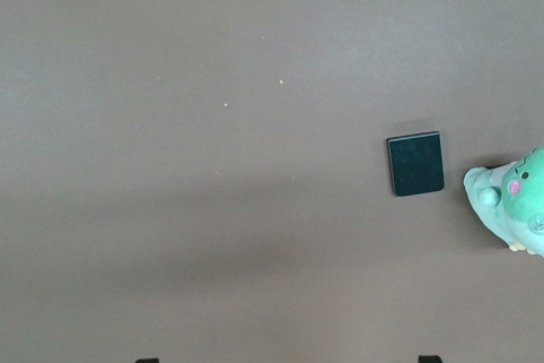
Select the object that is smaller in real life: the green dinosaur plush or the small black phone.
[A] the small black phone
[B] the green dinosaur plush
[A] the small black phone
Quick one: in the image, is the green dinosaur plush right of the small black phone or left of it?
[A] left
[B] right
[B] right
